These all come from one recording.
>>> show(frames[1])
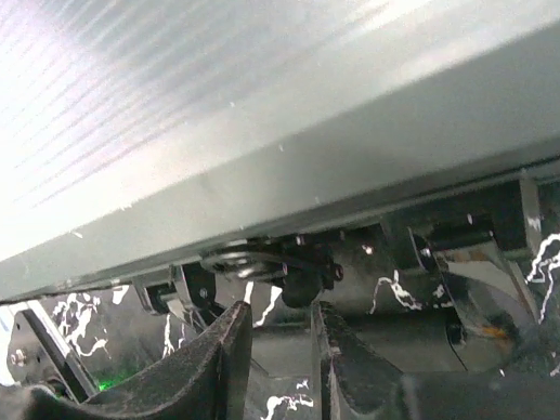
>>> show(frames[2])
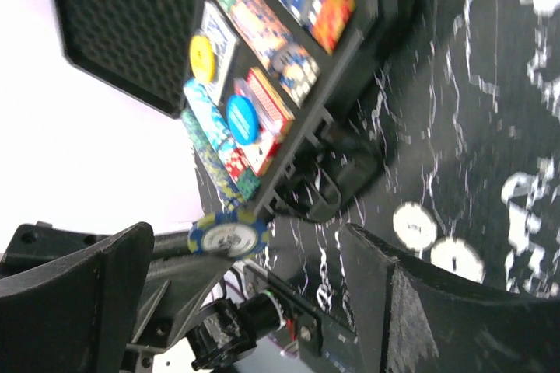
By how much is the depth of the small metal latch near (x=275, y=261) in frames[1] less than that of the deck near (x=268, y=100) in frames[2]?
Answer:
6.5 inches
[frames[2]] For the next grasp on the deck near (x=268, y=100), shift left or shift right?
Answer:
Right
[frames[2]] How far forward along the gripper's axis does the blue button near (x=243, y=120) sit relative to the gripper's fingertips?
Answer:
7.0 inches
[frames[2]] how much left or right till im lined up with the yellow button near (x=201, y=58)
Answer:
Left by 2.2 inches
